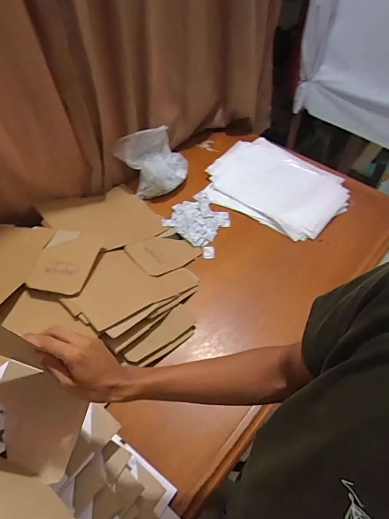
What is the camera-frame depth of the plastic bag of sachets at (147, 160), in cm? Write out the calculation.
Opposite edges: (133, 133), (167, 193)
True size across the line of sight ≈ 22.0 cm
Apparent size = √((167 - 133)² + (193 - 133)²) = 69 px
Focal length ≈ 360 px
Depth = focal length × true size / apparent size = 360 × 22.0 / 69 = 114.8 cm
